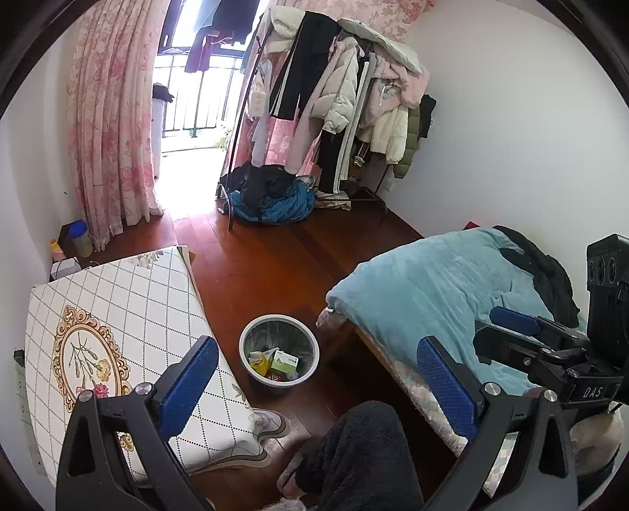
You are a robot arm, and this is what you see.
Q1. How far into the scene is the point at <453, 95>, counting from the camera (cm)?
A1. 134.5

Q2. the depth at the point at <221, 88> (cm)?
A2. 215.3

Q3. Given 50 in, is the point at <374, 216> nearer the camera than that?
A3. No.

